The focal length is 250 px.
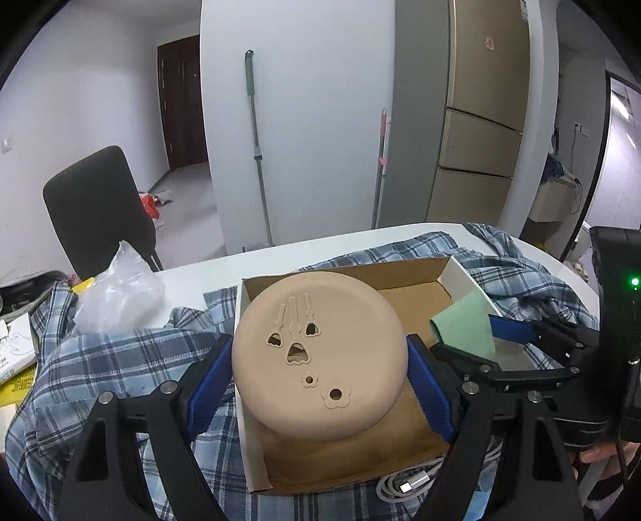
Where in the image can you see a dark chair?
[96,208]

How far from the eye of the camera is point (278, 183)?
1.21 m

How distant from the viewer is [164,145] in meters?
2.85

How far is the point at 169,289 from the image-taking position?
0.28 meters

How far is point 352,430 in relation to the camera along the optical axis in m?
0.08

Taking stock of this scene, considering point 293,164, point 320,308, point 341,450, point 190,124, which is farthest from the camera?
point 190,124

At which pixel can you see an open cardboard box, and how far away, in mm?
(416, 268), 266 mm

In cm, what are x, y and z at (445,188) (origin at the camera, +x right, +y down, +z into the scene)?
(52.2, -34.1, 88.8)

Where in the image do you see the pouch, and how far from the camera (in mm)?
(464, 322), 159 mm

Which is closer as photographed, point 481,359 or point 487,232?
point 481,359

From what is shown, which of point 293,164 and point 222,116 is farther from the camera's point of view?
point 293,164

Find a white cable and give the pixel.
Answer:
(404,483)

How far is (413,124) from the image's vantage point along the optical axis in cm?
92.2

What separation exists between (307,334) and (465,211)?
3.776ft

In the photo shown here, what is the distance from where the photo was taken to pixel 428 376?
0.08 meters

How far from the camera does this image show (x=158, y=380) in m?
0.15

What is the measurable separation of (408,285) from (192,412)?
0.26 metres

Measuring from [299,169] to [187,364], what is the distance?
1181mm

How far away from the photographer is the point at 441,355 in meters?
0.14

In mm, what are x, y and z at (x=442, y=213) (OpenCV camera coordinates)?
(540, -252, 972)

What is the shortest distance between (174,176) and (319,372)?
151.89 inches

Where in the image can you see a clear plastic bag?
(120, 288)
